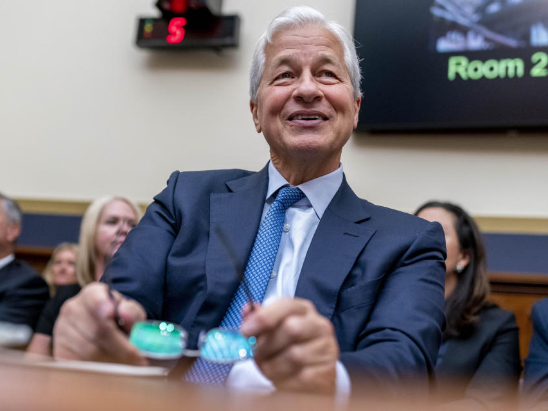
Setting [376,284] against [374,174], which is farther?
[374,174]

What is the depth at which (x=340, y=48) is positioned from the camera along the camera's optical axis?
4.22ft

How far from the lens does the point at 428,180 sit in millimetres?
2688

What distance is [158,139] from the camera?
3074mm

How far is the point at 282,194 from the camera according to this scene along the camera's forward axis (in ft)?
3.98

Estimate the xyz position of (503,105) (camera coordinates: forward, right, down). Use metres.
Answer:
(2.52, 1.01, -0.44)

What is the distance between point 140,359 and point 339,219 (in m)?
0.65

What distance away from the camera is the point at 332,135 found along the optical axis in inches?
48.3

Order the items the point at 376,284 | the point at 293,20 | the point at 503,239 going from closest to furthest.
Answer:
the point at 376,284 → the point at 293,20 → the point at 503,239

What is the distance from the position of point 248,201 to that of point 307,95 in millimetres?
256

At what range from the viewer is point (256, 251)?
3.69 feet

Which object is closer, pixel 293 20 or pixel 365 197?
pixel 293 20

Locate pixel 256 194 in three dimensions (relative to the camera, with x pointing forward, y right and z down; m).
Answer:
(1.24, -0.04, -0.02)

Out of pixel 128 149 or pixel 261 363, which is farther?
pixel 128 149

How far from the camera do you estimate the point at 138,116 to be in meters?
3.11

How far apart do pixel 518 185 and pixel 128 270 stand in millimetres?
2039

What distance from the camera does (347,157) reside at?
2809 millimetres

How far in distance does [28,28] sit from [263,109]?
257 centimetres

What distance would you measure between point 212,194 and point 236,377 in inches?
18.4

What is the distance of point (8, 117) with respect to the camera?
10.7 feet

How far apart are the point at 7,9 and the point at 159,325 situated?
334cm

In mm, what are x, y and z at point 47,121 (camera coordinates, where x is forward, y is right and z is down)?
(3210, -1260, -467)

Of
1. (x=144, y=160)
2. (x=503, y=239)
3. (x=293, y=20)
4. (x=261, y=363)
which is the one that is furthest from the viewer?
(x=144, y=160)
